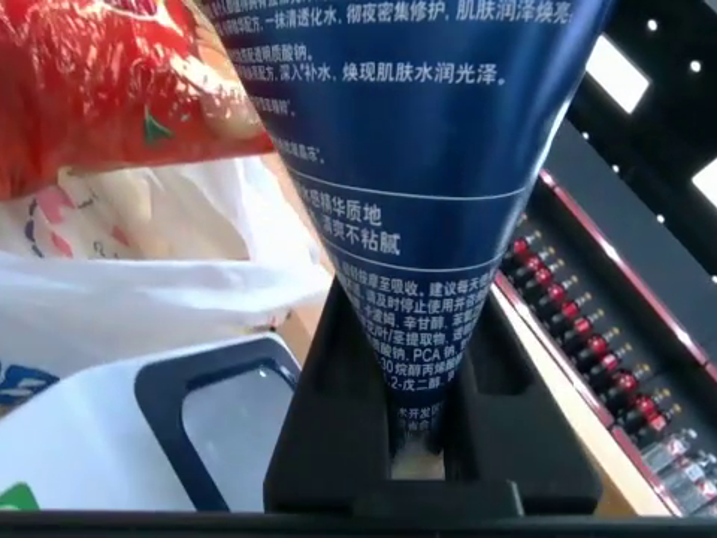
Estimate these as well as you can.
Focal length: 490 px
Measured in 3D, the distance from point (426, 443) to point (121, 487) is 7 centimetres.
Seen from the camera, point (426, 443) lies at a depth of 9 centimetres.
Point (565, 341) lies at a distance from point (448, 390) of about 265 centimetres.
Measured point to point, point (247, 175) and point (292, 121) are 20 centimetres apart.
Comparing point (247, 175) and point (393, 498), the more distant object is point (247, 175).
Point (565, 341) appears at a camera distance of 250 centimetres.
The picture puts point (448, 390) at a depth of 8 centimetres.
